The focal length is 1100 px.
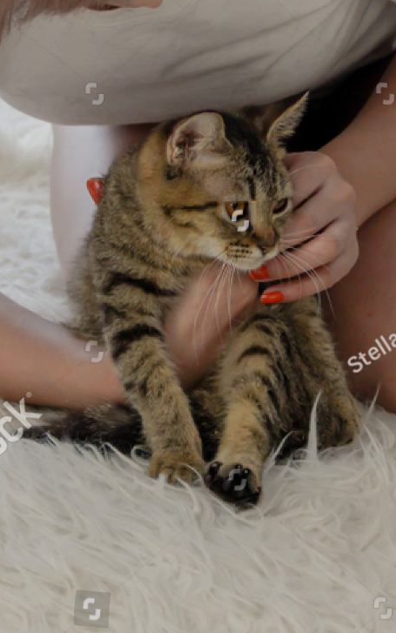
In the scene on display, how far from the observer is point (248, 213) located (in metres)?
1.05

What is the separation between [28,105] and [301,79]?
31cm

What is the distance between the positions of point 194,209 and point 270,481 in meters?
0.28

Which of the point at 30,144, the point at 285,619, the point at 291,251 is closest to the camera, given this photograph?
the point at 285,619

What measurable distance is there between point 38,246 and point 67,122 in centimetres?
29

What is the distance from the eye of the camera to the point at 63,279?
1.43 m

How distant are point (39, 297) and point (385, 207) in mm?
459

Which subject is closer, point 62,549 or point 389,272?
point 62,549

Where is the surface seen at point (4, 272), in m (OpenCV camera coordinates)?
(-0.26, -0.06, 1.47)

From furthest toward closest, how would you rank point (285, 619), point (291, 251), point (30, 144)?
1. point (30, 144)
2. point (291, 251)
3. point (285, 619)

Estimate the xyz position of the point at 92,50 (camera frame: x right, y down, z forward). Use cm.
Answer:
(-11, -27, 113)

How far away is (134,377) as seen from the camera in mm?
1111

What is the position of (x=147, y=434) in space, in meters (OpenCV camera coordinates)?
(-0.05, 0.12, 1.09)

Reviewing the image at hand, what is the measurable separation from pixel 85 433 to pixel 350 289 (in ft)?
1.13

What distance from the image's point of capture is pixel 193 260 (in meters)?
1.15

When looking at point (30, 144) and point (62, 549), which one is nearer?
point (62, 549)

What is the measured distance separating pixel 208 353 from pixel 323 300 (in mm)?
186

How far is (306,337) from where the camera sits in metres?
1.15

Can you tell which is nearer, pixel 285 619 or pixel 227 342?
pixel 285 619

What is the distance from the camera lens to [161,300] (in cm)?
116

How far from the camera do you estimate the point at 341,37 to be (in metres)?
1.19

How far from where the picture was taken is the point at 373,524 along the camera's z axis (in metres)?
1.01

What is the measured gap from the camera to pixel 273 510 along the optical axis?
1.02m
